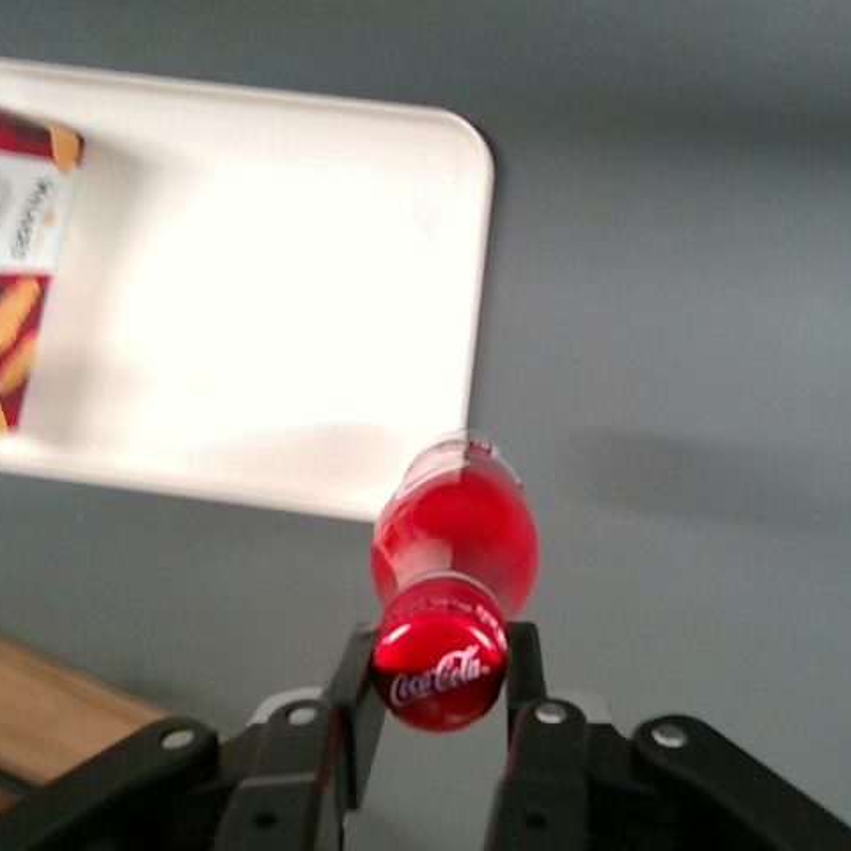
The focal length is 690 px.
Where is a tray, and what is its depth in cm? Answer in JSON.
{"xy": [259, 328], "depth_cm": 45.6}
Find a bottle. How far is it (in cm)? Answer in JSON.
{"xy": [456, 532], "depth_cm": 18.1}
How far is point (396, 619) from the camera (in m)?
0.13
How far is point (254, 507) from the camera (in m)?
0.49
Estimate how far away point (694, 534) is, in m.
0.48
